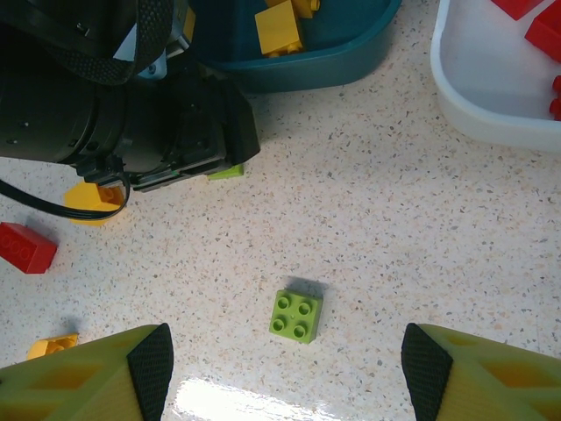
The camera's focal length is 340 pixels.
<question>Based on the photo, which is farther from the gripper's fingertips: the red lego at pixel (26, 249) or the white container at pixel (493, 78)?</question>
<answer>red lego</answer>
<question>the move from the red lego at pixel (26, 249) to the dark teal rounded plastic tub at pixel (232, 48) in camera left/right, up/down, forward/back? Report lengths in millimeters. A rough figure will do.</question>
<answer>right 210 / up 188 / back 25</answer>
